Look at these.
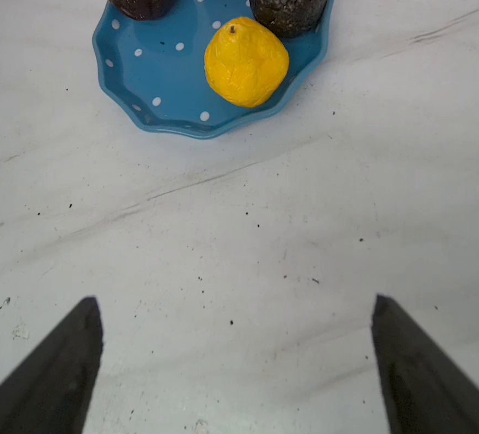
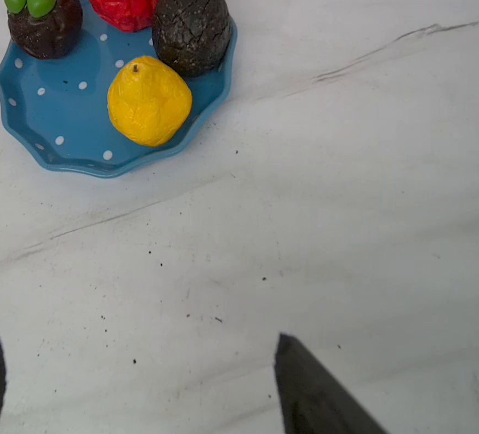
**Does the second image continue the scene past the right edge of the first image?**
yes

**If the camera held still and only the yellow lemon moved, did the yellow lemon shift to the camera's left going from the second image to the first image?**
no

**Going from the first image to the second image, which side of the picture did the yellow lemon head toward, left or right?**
left

